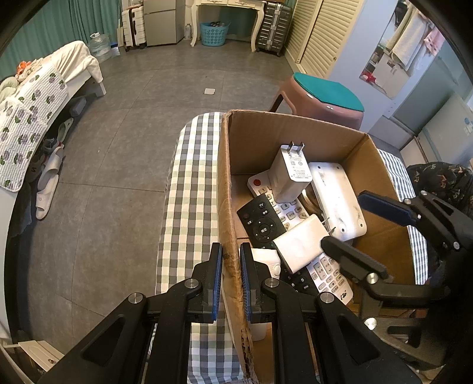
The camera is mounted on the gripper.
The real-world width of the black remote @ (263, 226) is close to 4.1 cm.
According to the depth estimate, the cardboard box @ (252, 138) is 17.8 cm from the camera.
